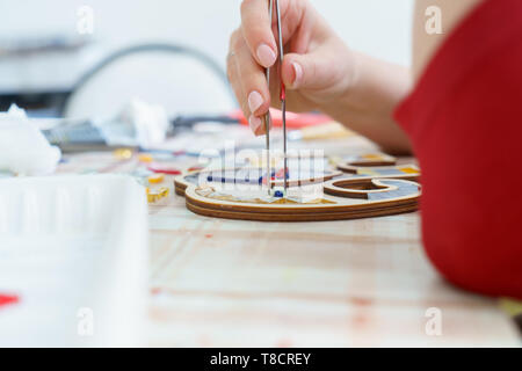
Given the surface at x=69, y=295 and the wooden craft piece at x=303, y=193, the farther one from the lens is the wooden craft piece at x=303, y=193.
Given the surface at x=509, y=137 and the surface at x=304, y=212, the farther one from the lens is the surface at x=304, y=212.
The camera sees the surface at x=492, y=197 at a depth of 521 mm.
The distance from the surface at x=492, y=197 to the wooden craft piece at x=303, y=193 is 244 mm.
